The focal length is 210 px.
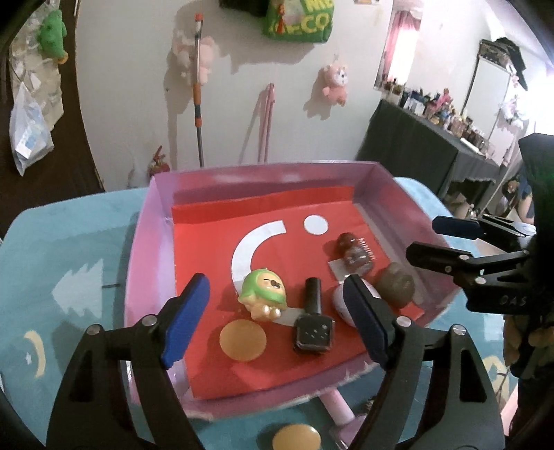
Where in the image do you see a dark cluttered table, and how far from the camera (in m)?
(433,152), 0.875 m

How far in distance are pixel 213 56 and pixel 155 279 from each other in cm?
101.1

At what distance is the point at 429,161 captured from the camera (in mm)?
914

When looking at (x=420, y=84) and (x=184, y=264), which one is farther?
(x=420, y=84)

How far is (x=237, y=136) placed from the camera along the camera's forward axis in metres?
1.139

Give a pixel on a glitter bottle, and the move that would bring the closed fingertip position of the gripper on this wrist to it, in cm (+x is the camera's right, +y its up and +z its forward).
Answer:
(355,254), offset (9.1, -0.3, 9.7)

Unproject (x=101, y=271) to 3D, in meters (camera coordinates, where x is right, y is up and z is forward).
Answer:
(-0.204, -0.060, 0.185)

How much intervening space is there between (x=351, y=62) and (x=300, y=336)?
1.368m

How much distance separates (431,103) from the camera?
3.569 ft

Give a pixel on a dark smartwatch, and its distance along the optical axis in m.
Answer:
[313, 329], 0.163 m

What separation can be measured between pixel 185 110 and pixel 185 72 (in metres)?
0.238

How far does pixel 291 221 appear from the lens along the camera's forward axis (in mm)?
278

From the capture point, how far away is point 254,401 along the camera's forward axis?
0.116 metres

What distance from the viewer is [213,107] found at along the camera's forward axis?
3.193 feet

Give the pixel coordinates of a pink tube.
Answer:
(338, 403)

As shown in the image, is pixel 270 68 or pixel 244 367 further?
pixel 270 68

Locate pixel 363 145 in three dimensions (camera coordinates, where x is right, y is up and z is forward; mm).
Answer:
(650, 556, 1413)

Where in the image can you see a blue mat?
[69,263]

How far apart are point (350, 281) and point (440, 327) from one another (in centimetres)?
21.7

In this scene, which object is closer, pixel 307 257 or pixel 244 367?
pixel 244 367

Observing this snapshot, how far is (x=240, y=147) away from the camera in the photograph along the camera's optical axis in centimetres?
119.8

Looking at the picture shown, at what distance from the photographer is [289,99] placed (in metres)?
1.060

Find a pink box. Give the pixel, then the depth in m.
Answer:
[145, 263], 0.157 m
